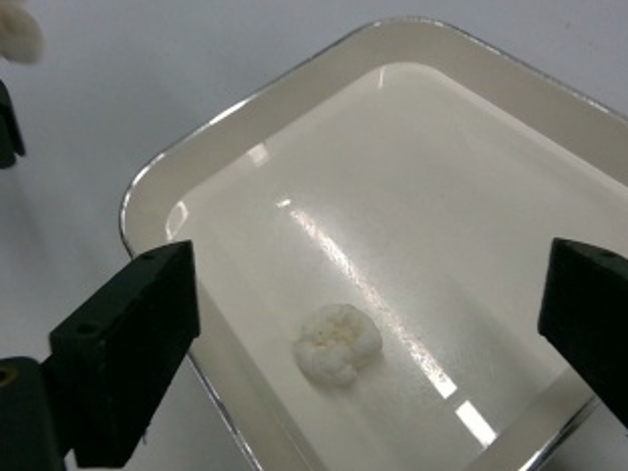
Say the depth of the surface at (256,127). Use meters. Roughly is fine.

The depth is 0.18 meters.

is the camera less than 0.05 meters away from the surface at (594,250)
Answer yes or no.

No.

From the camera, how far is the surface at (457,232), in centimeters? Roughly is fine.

Approximately 14 centimeters.

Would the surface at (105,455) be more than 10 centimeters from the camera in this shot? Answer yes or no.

No.

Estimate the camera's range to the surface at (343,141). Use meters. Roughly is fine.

0.18 meters from the camera.

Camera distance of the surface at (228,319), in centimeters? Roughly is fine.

The surface at (228,319) sits about 14 centimeters away.

